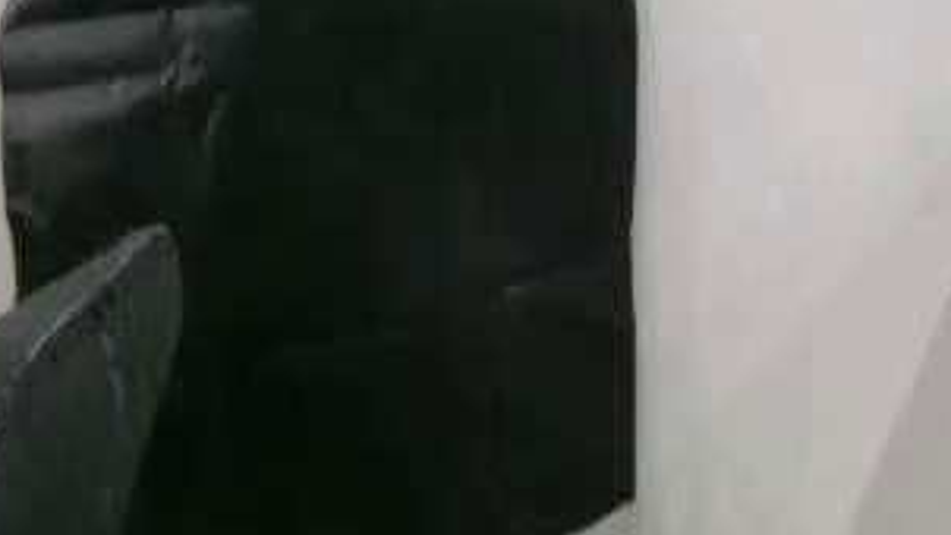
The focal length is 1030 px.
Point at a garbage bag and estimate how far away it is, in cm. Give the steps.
Location: (316, 33)
Opposite edges: (5, 78), (633, 38)
Size in the image = √((633 - 5)² + (78 - 38)²) = 629 px
True size ≈ 28.0 cm
Distance from the camera = focal length × true size / size in the image = 1030 × 28.0 / 629 = 45.9 cm
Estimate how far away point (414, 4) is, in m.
0.44
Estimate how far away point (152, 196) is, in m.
0.46
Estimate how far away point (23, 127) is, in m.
0.46
